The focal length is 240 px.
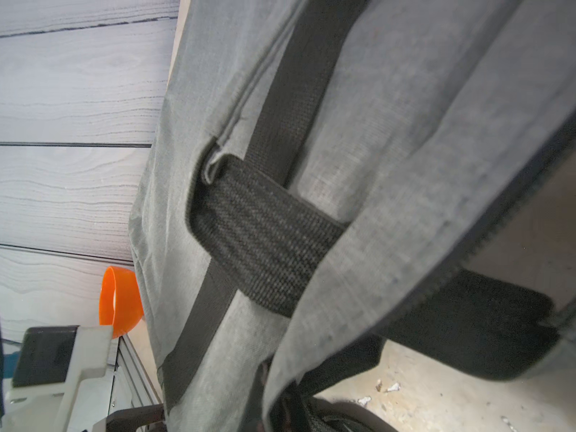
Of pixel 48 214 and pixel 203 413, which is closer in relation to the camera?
pixel 203 413

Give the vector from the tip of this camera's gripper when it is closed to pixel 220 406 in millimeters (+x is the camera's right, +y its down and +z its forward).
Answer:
(-25, 23, 7)

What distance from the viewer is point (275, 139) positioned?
84mm

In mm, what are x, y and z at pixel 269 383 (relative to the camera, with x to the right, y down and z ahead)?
(-6, 49, 74)

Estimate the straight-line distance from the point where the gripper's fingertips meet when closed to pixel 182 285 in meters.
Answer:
0.077

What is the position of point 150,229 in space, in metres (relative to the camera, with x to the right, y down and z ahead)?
(-0.120, 0.011, 0.204)

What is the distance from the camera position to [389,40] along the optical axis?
0.065 metres

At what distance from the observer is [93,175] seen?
1.355ft

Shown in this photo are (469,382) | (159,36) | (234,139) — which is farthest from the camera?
(159,36)

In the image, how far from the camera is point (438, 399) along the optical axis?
124 millimetres

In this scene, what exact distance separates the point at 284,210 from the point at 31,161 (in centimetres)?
50.4

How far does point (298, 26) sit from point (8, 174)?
1.677 feet

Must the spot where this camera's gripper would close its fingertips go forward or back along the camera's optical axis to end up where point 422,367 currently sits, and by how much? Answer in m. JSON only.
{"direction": "forward", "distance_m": 0.037}

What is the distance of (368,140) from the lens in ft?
0.210

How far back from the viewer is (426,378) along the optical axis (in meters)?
0.128

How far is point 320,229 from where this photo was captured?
72 mm

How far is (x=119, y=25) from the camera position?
0.411 meters

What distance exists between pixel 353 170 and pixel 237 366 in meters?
0.085

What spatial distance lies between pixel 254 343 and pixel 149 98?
50.0cm

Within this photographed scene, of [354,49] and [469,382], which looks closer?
[354,49]

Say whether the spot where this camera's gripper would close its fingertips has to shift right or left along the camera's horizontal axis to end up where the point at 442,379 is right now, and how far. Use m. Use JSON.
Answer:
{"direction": "right", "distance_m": 0.082}

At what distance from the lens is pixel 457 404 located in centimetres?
11.9

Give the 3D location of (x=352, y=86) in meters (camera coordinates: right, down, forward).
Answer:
(0.018, -0.034, 0.071)

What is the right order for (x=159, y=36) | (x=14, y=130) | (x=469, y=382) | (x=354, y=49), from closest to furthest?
(x=354, y=49) → (x=469, y=382) → (x=14, y=130) → (x=159, y=36)

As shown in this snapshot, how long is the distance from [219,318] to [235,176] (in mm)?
62

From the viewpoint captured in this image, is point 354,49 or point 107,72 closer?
point 354,49

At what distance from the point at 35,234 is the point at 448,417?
1.852ft
